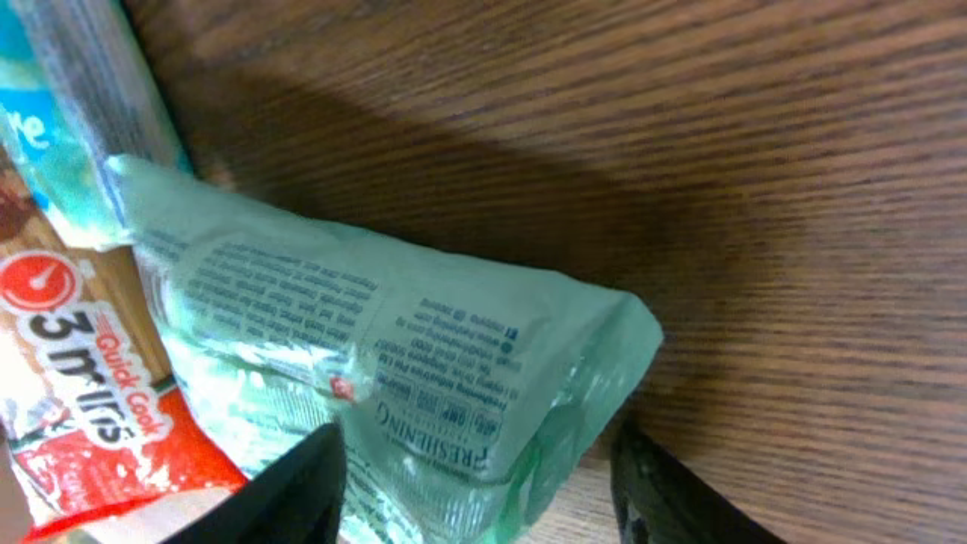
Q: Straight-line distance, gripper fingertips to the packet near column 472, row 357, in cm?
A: 3.0 cm.
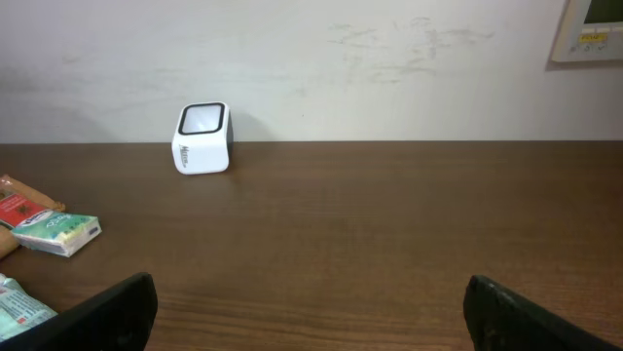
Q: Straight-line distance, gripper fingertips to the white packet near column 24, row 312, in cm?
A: 31.3 cm.
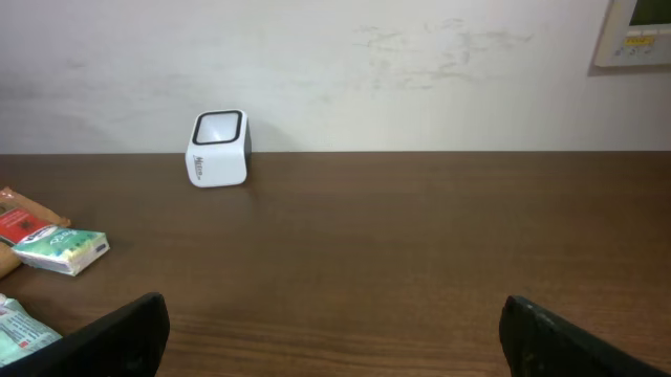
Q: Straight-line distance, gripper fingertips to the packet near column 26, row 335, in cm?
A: 31.3 cm.
